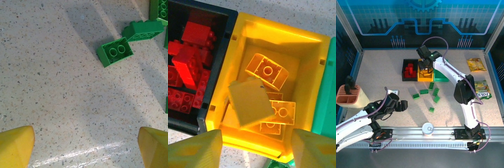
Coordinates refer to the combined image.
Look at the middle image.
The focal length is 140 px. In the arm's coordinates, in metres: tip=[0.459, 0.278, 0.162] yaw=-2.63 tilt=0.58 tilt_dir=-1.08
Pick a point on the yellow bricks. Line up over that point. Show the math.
Yellow bricks: at (250, 101)
Where the gripper would land: (254, 116)
Gap right in the image ≈ -0.004 m
Gap up in the image ≈ 0.023 m
Image right, in the arm's axes = (cos(yaw), sin(yaw)) = (cos(-2.63), sin(-2.63)) = (-0.872, -0.490)
Image up, in the arm's axes = (-sin(yaw), cos(yaw)) = (0.490, -0.872)
Move = gap right × image right + gap up × image up = -0.004 × (-0.872, -0.490) + 0.023 × (0.490, -0.872) = (0.015, -0.018) m
Target = tip + move = (0.459, 0.278) + (0.015, -0.018) = (0.474, 0.260) m
Distance to move = √(0.015² + (-0.018)²) = 0.023 m
Already lined up (within 0.02 m)? 0.023 ≥ 0.02, so no
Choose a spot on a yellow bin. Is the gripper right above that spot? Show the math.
Yellow bin: at (282, 35)
Where the gripper would land: (254, 116)
Gap right in the image ≈ 0.036 m
Gap up in the image ≈ 0.109 m
Image right, in the arm's axes = (cos(yaw), sin(yaw)) = (cos(-2.63), sin(-2.63)) = (-0.872, -0.490)
Image up, in the arm's axes = (-sin(yaw), cos(yaw)) = (0.490, -0.872)
Move = gap right × image right + gap up × image up = 0.036 × (-0.872, -0.490) + 0.109 × (0.490, -0.872) = (0.022, -0.113) m
Target = tip + move = (0.459, 0.278) + (0.022, -0.113) = (0.481, 0.165) m
Distance to move = √(0.022² + (-0.113)²) = 0.115 m
Lined up (within 0.02 m)? 0.115 ≥ 0.02, so no
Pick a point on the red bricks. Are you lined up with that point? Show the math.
Red bricks: at (187, 66)
Where the gripper would land: (254, 116)
Gap right in the image ≈ -0.086 m
Gap up in the image ≈ 0.069 m
Image right, in the arm's axes = (cos(yaw), sin(yaw)) = (cos(-2.63), sin(-2.63)) = (-0.872, -0.490)
Image up, in the arm's axes = (-sin(yaw), cos(yaw)) = (0.490, -0.872)
Move = gap right × image right + gap up × image up = -0.086 × (-0.872, -0.490) + 0.069 × (0.490, -0.872) = (0.109, -0.018) m
Target = tip + move = (0.459, 0.278) + (0.109, -0.018) = (0.568, 0.260) m
Distance to move = √(0.109² + (-0.018)²) = 0.110 m
Lined up (within 0.02 m)? 0.110 ≥ 0.02, so no
